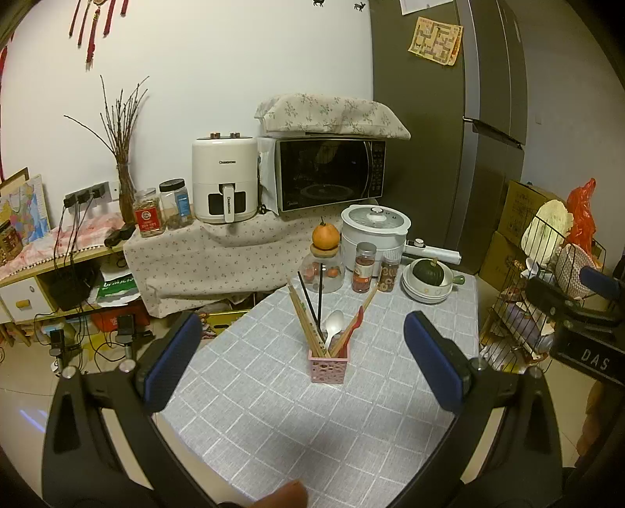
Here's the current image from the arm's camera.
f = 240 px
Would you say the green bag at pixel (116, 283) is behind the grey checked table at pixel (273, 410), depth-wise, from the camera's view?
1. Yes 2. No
1
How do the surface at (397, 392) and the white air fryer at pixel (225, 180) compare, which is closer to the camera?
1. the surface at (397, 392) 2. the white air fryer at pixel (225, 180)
1
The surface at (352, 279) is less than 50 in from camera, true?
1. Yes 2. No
1
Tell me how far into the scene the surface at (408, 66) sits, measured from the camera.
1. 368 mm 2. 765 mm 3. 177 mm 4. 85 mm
2
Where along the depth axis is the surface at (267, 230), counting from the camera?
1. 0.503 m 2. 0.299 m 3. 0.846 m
3
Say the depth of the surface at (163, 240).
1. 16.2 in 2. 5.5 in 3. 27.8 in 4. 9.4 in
3
